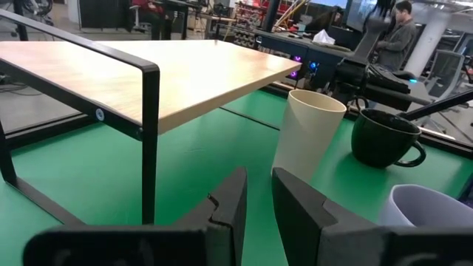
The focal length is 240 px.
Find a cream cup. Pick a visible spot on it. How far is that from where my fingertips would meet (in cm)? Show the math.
Where the fingertips would meet: pixel (260, 177), depth ≈ 11.0 cm
Cream cup: pixel (310, 140), depth ≈ 30.7 cm
Ahead = object depth − fingertip depth = 30.7 − 11.0 = 19.7 cm
Right of the fingertips ≈ 8.3 cm
Down from the fingertips ≈ -1.2 cm
Straight-line distance = √(ahead² + right² + down²) = √(19.7² + 8.3² + (-1.2)²) = 21.4 cm
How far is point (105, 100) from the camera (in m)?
0.144
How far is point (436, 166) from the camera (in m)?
0.500
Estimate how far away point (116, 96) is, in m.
0.152
